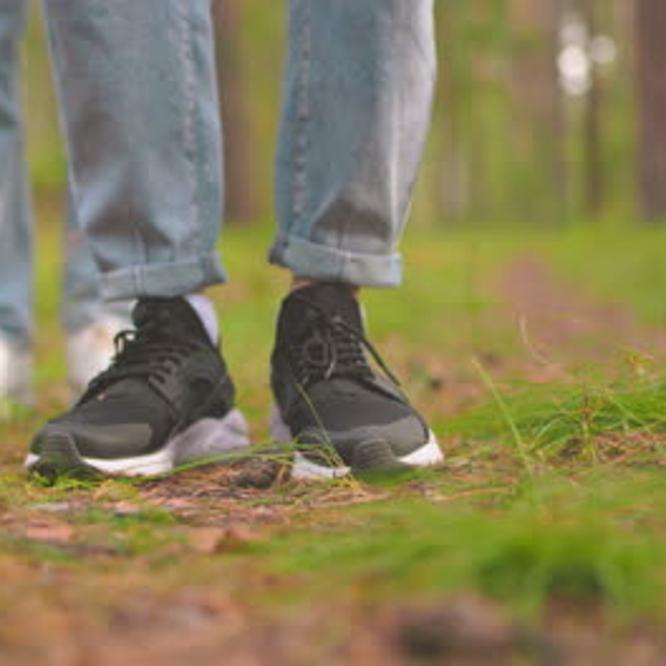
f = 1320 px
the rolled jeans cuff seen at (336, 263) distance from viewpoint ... 136 cm
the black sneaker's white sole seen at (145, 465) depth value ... 131 cm
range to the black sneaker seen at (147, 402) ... 133 cm
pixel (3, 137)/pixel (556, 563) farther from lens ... pixel (3, 137)
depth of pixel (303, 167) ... 139 cm
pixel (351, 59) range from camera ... 134 cm
